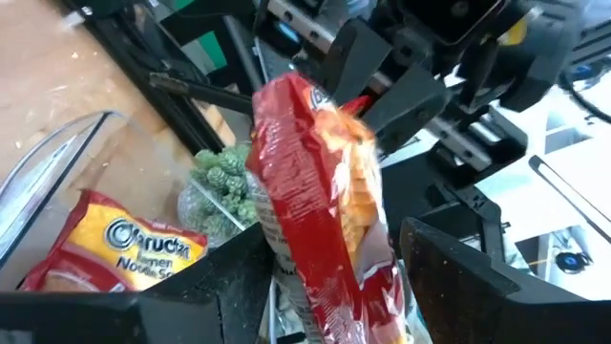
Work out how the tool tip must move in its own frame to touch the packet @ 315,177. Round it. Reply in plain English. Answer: 1 cm left, 3 cm up and 3 cm back to get there.
